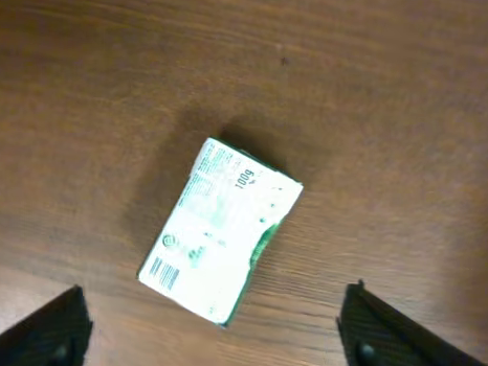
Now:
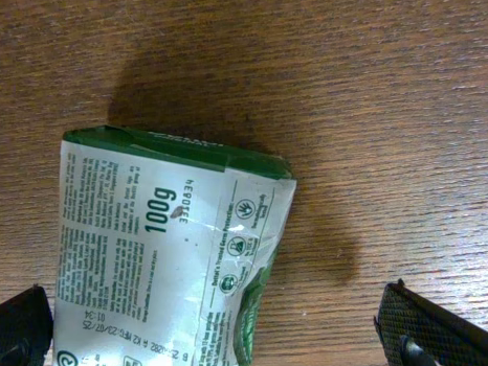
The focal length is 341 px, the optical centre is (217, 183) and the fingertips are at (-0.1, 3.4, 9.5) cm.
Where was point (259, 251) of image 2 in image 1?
[279, 211]
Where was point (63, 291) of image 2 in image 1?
[183, 202]
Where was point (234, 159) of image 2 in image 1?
[280, 170]
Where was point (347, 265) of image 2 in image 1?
[311, 248]
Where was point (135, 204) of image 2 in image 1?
[234, 173]
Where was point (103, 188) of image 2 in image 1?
[223, 162]
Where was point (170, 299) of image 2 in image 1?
[234, 219]
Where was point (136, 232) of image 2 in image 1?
[230, 185]
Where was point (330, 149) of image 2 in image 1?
[318, 185]
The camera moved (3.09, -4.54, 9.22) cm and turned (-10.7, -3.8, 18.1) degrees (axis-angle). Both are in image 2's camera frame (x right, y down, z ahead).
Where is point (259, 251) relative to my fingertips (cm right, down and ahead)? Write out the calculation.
In image 1: (279, 211)
Lens distortion: small
Without the rotation = (279, 211) rotated by (10.7, 3.8, -18.1) degrees = (299, 123)
Shift in y = 123 - 251 = -128 px
Pixels from centre = 123 - 183 = -60 px
Depth = (focal length · move down - pixels from centre · move ahead) / shift = (341 · (-4.54) - (-60) · 9.22) / (-128) = (-1548.14 - (-553.2)) / (-128) = -994.94 / (-128) = 7.8 cm
Right of the camera = (x - centre x) · depth / focal length = (259 - 217) · 7.8 / 341 = 1.0 cm
Down from the camera = (y - centre y) · depth / focal length = (251 - 183) · 7.8 / 341 = 1.6 cm
Offset = (right, down, depth) - fingertips = (1.0, 1.6, 7.8) - (-0.1, 3.4, 9.5) = (1.1, -1.8, -1.7) cm
Between the fingers? no
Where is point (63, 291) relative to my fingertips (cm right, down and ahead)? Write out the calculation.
In image 1: (183, 202)
Lens distortion: small
Without the rotation = (183, 202) rotated by (10.7, 3.8, -18.1) degrees = (203, 145)
Shift in y = 145 - 291 = -146 px
Pixels from centre = 145 - 183 = -38 px
Depth = (focal length · move down - pixels from centre · move ahead) / shift = (341 · (-4.54) - (-38) · 9.22) / (-146) = (-1548.14 - (-350.36)) / (-146) = -1197.78 / (-146) = 8.2 cm
Right of the camera = (x - centre x) · depth / focal length = (63 - 217) · 8.2 / 341 = -3.7 cm
Down from the camera = (y - centre y) · depth / focal length = (291 - 183) · 8.2 / 341 = 2.6 cm
Offset = (right, down, depth) - fingertips = (-3.7, 2.6, 8.2) - (-0.1, 3.4, 9.5) = (-3.6, -0.8, -1.3) cm
Between the fingers? maybe
